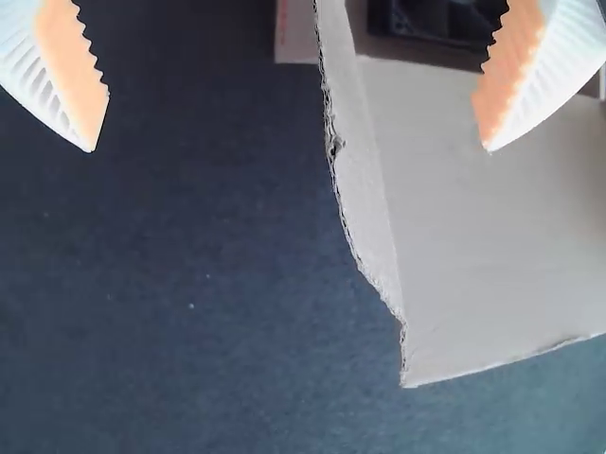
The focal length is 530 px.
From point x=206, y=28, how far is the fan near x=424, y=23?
11.9 centimetres
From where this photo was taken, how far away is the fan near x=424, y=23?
26.5 centimetres
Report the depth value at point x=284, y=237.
30.4 centimetres
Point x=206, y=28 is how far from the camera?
25.9 centimetres
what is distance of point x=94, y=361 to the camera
28.9 centimetres
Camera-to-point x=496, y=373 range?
39.5 centimetres
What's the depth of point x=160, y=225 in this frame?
28.0 centimetres
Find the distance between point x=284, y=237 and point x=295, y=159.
4.6 centimetres
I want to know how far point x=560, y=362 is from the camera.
42.3 centimetres
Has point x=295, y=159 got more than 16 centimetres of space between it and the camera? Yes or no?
Yes
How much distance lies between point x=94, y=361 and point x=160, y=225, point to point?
9.9 centimetres
